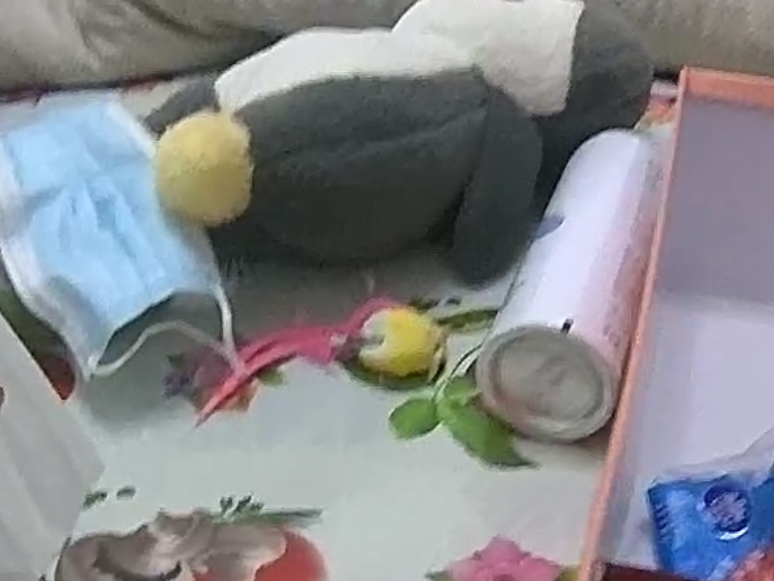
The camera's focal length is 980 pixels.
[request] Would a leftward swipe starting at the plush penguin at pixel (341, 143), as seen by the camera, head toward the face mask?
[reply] yes
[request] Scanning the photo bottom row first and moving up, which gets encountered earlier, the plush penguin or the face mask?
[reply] the face mask
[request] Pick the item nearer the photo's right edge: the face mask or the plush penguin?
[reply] the plush penguin
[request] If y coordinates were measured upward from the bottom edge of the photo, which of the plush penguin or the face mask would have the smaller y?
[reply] the face mask
